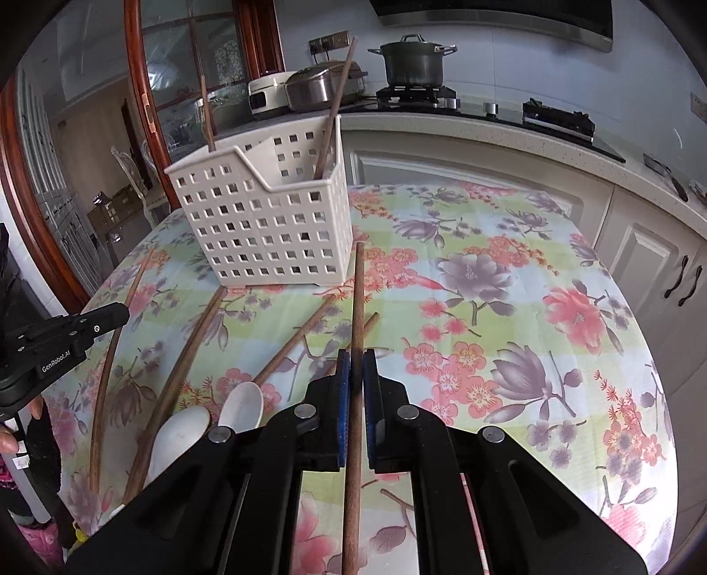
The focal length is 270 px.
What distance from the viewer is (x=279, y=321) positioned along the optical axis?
241 millimetres

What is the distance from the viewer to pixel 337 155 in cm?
21.8

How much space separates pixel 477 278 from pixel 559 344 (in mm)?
105

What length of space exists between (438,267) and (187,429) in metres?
0.27

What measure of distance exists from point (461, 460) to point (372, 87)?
1.39 metres

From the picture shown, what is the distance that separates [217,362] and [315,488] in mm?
137

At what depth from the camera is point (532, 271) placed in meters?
0.25

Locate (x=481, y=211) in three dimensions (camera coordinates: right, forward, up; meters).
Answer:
(0.182, 0.350, 0.116)

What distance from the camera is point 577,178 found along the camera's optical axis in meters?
0.38

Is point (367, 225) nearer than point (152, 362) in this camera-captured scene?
No

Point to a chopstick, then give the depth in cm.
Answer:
(358,300), 17.0 cm

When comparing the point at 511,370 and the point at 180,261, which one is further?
the point at 180,261

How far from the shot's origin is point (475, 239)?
30.0cm

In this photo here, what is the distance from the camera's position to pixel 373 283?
0.865ft

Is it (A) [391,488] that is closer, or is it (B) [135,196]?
(A) [391,488]

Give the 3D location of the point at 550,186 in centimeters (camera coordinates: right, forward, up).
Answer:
(41.8, 44.0, 22.6)

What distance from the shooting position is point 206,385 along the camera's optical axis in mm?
196

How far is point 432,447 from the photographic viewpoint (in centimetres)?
6.3
